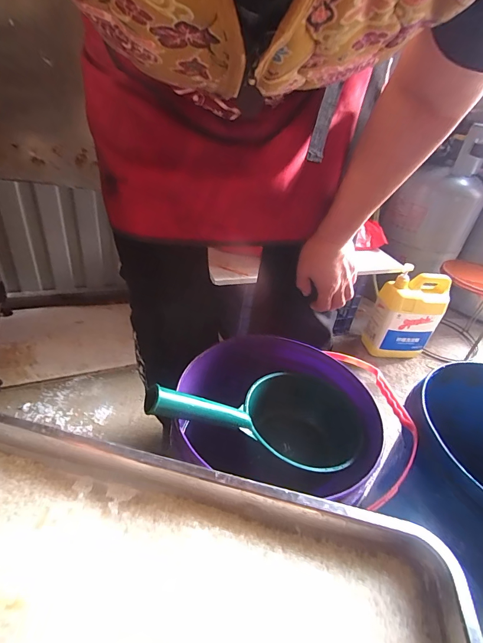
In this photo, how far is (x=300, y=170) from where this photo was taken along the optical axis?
0.466 metres

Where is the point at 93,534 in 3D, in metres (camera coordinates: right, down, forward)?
(-0.133, 0.192, 0.310)

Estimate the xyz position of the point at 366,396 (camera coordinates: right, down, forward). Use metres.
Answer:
(0.188, 0.113, 0.516)

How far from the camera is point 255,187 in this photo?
1.495 feet

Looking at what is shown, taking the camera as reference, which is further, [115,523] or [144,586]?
[115,523]

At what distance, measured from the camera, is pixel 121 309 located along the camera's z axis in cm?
123.5

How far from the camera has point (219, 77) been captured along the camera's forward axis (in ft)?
0.760

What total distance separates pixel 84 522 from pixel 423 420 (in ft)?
1.459

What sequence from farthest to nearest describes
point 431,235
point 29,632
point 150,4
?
point 431,235 > point 29,632 > point 150,4

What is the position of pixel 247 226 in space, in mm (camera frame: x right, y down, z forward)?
(9, -137, 496)

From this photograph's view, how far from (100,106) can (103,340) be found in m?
0.783

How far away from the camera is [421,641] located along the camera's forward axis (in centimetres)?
27.6

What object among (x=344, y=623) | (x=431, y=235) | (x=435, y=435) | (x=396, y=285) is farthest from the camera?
(x=431, y=235)

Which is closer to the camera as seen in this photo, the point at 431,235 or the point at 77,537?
the point at 77,537

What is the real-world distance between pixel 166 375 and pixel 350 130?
48.2 cm

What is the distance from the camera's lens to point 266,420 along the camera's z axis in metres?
0.648

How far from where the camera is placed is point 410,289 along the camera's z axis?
1073mm

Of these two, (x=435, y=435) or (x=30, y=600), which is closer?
(x=30, y=600)

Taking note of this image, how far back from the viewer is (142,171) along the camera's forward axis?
43.1cm

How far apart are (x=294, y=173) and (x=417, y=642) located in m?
0.497

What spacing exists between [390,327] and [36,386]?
105.5cm

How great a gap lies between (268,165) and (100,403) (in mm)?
719

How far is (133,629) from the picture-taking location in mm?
262
